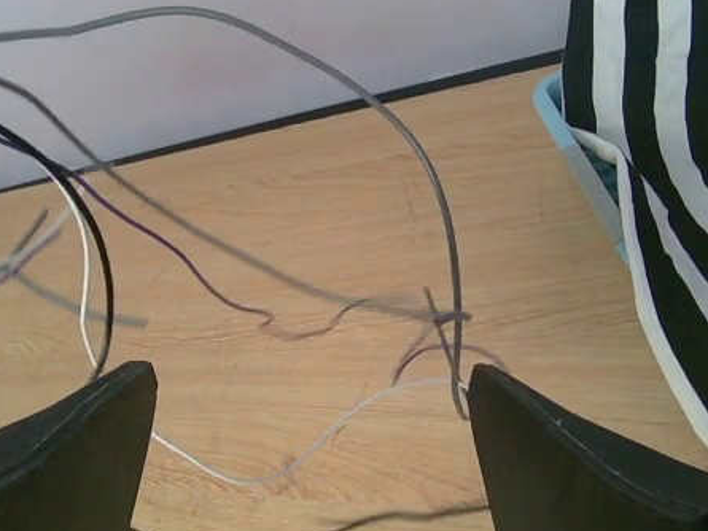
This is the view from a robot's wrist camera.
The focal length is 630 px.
### Find the real distance, not the image one, between the point at [400, 159] and the point at [513, 110]. (Unit: millimetres) No need to be exact.
103 mm

### Which is the far one, the point at [360, 326] or the point at [229, 279]?
the point at [229, 279]

### farther from camera: the point at [400, 159] or the point at [616, 48]?
the point at [400, 159]

